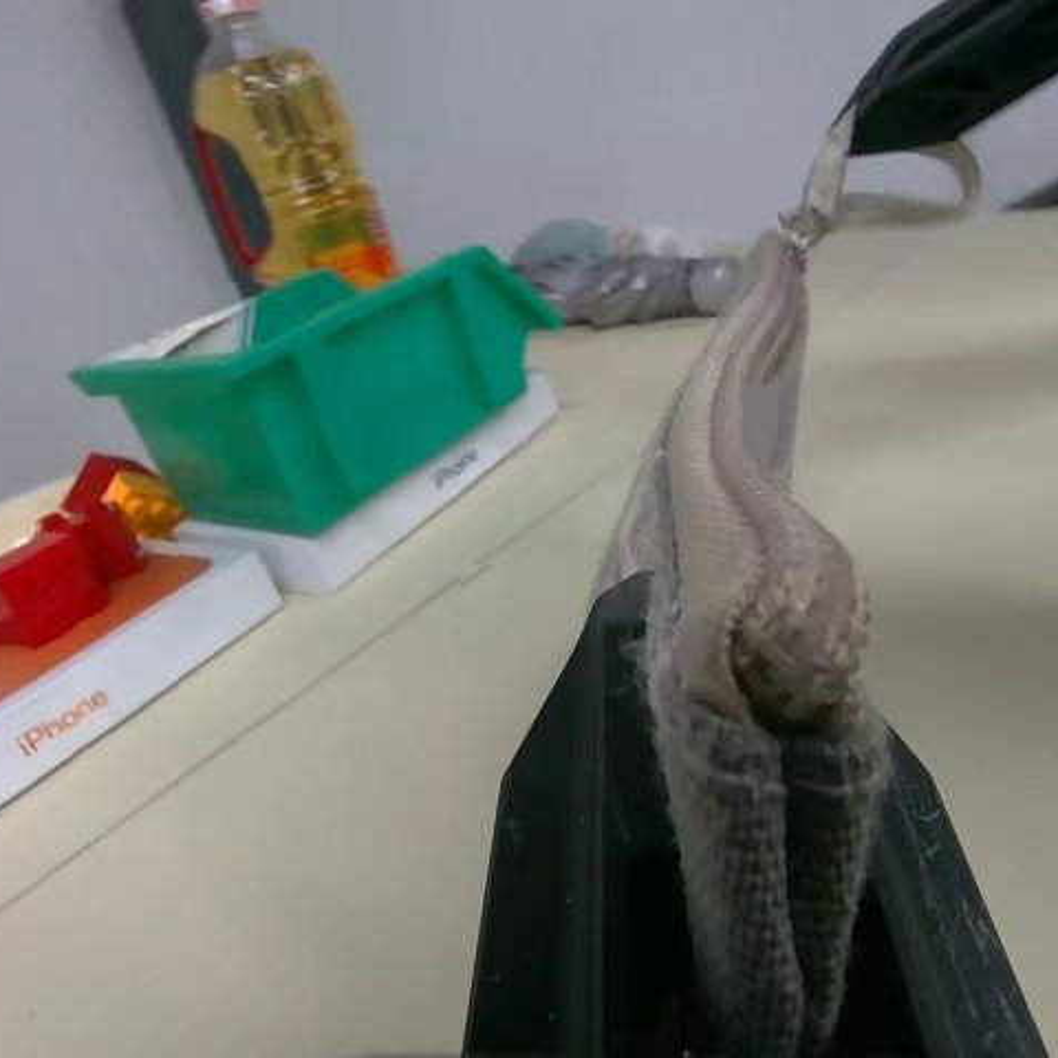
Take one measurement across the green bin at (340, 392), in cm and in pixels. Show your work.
Physical size ≈ 18.9 cm
Edge pixels: (159, 466), (549, 308)
Apparent size = √((549 − 159)² + (466 − 308)²) = 421 px
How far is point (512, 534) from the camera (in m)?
0.356
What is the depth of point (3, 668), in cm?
30.0
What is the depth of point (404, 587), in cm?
34.0
